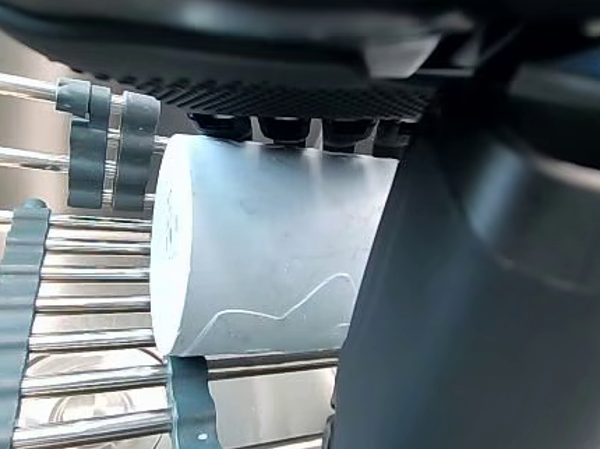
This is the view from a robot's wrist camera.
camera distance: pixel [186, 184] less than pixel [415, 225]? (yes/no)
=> no
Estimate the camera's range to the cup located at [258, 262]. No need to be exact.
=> It's about 4 in away.
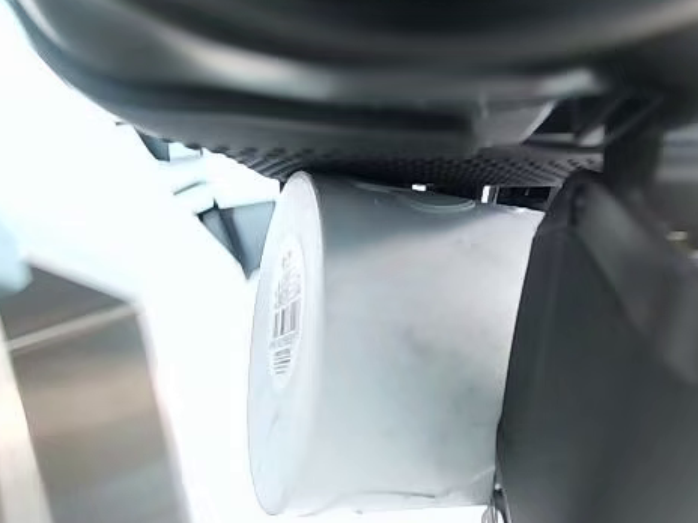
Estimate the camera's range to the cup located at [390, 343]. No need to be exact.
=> It's about 3 in away.
